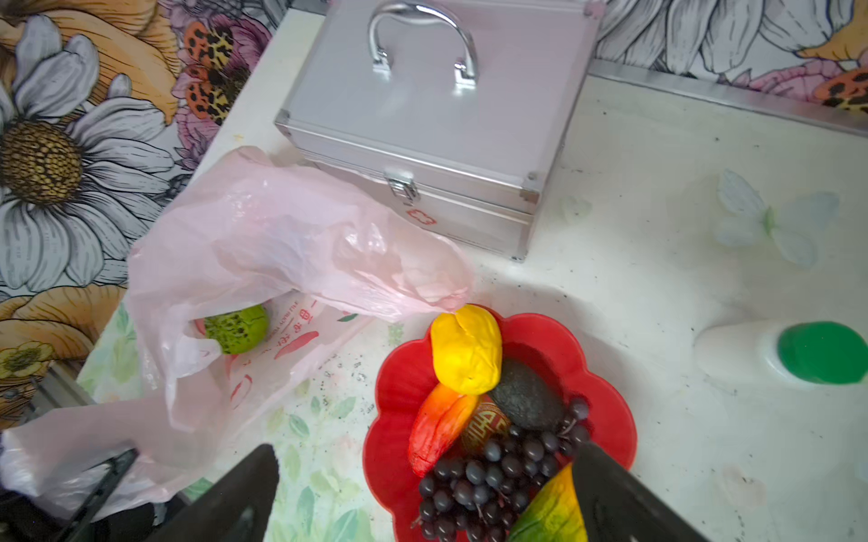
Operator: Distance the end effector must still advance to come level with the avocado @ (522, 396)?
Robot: 14.7 centimeters ahead.
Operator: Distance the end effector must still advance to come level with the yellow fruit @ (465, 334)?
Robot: 15.9 centimeters ahead.
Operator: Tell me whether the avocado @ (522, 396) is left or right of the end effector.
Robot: Right!
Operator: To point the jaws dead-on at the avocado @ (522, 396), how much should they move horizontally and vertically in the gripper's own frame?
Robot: To center the avocado @ (522, 396) on the tool axis, the gripper moves 8.8 centimeters to the right and 12.5 centimeters down.
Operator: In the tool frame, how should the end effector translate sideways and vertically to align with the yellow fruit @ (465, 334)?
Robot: Move the gripper 3.3 centimeters to the right and 6.9 centimeters down.
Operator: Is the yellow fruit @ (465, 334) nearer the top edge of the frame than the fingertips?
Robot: Yes.
